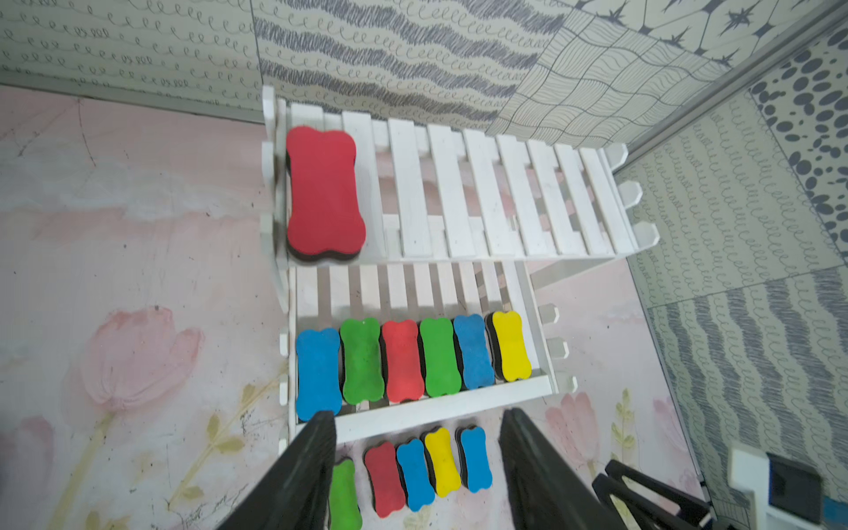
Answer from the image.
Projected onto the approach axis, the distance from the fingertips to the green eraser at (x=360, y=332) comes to 6.3 inches.
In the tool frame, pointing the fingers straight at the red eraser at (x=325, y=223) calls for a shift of 1.9 inches left and 1.4 inches up.
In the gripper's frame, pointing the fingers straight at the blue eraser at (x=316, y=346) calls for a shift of 3.6 inches left and 3.9 inches down.
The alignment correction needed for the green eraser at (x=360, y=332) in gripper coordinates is 2.2 inches left and 3.9 inches down.
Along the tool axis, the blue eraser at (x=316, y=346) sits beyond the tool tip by 5.6 inches.
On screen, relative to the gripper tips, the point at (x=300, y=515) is lower.
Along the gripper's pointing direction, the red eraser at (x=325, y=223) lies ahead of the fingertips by 3.1 inches.
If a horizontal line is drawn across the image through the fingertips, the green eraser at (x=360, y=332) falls above it.
